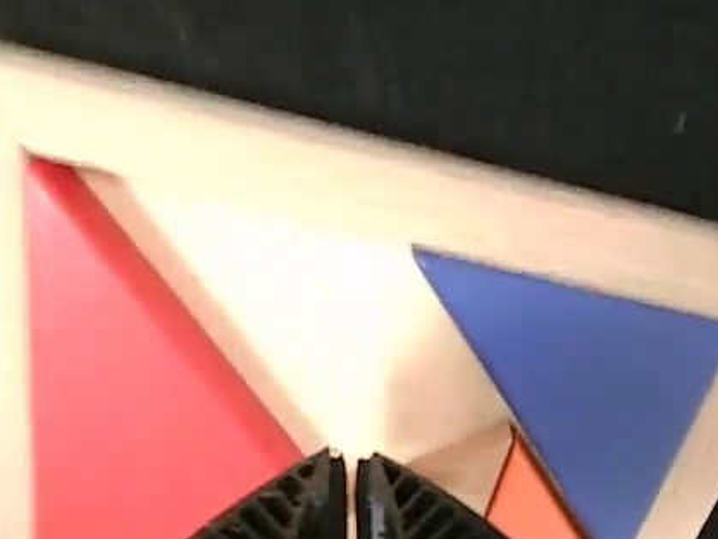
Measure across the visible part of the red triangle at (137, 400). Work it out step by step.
True size ≈ 3.7 cm
Opposite edges: (32, 403), (254, 397)
Size in pixels = sqrt((254 - 32)^2 + (403 - 397)^2) = 222 px
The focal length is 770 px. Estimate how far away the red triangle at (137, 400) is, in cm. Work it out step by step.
Depth = focal length * true size / size in pixels = 770 * 3.7 / 222 = 12.8 cm
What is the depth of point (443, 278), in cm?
11.9
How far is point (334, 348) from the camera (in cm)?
13.0
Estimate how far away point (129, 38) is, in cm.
10.6
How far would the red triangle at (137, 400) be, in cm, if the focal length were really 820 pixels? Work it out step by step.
Depth = focal length * true size / size in pixels = 820 * 3.7 / 222 = 13.7 cm
